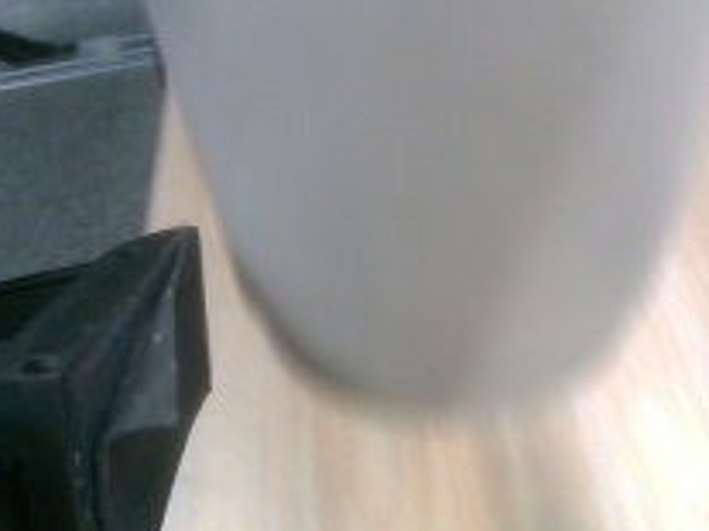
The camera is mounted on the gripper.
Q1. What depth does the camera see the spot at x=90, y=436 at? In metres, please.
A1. 0.070m

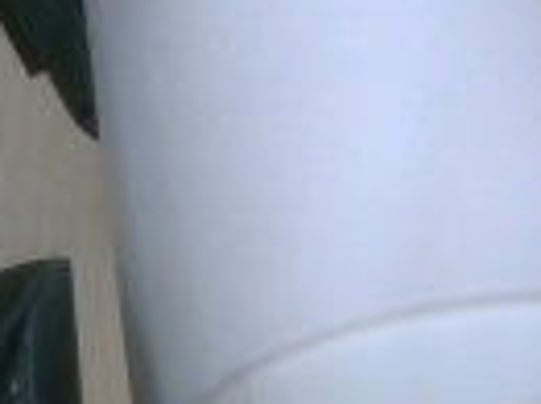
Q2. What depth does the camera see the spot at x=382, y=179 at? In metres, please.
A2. 0.089m

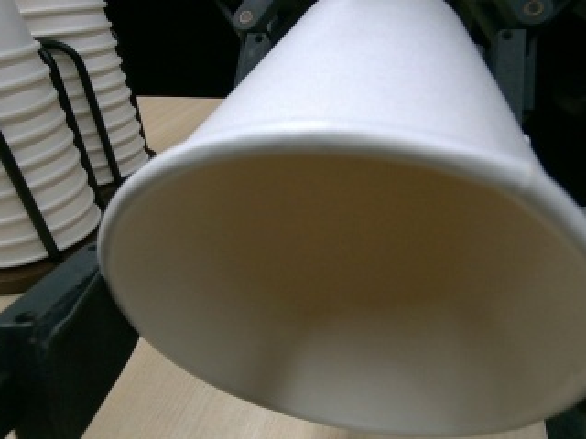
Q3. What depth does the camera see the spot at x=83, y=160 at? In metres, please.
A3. 0.277m

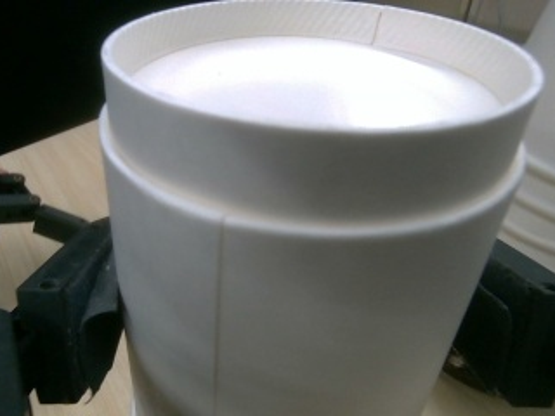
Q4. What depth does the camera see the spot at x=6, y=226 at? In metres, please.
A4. 0.308m

